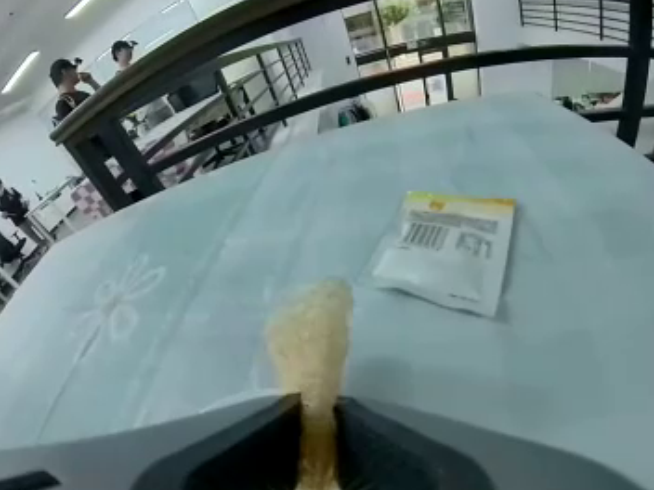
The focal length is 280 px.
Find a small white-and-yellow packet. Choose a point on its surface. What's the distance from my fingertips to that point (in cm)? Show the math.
Where the fingertips would meet: pixel (306, 395), depth ≈ 10.7 cm
Small white-and-yellow packet: pixel (444, 249), depth ≈ 18.8 cm
Forward = object depth − fingertip depth = 18.8 − 10.7 = 8.1 cm
Right of the fingertips ≈ 9.2 cm
Down from the fingertips ≈ -6.3 cm
Distance = √(forward² + right² + down²) = √(8.1² + 9.2² + (-6.3)²) = 13.8 cm
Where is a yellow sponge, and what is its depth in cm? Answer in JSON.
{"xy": [311, 336], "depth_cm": 10.3}
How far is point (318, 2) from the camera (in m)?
0.409
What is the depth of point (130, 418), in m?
0.175
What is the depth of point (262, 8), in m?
0.413
